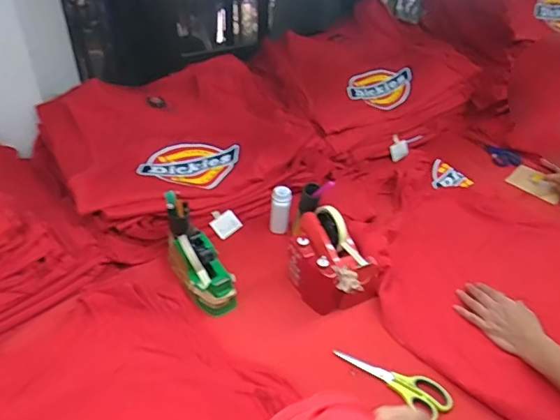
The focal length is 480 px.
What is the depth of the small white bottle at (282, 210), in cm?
97.0
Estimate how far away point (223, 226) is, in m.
0.979
